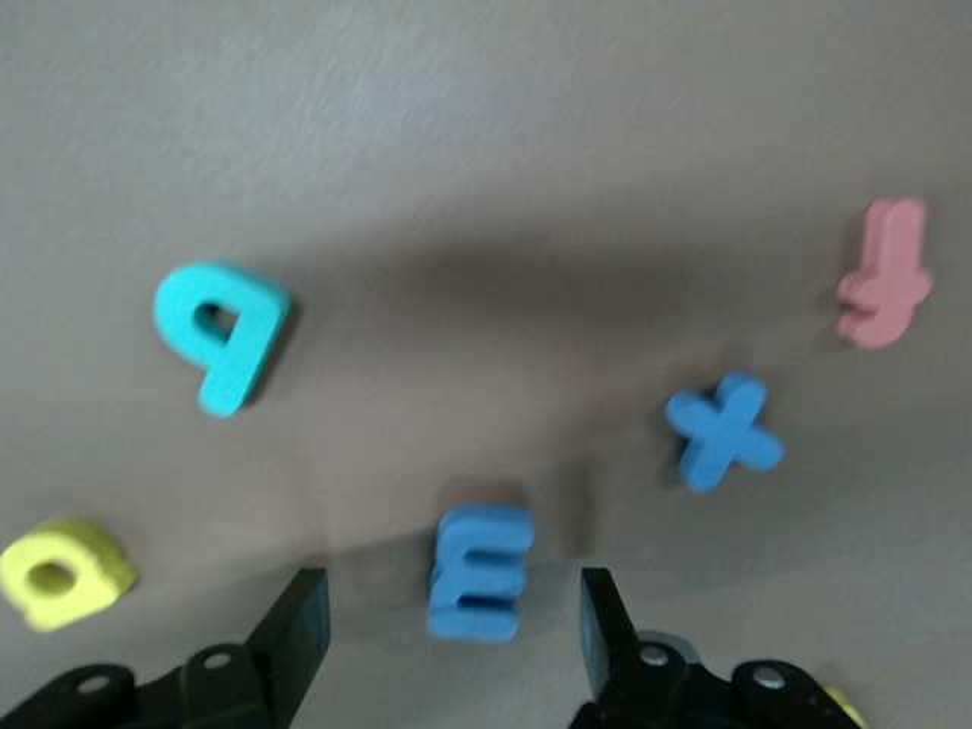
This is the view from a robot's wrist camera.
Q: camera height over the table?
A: about 0.138 m
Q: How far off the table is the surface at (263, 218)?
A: about 0.000 m
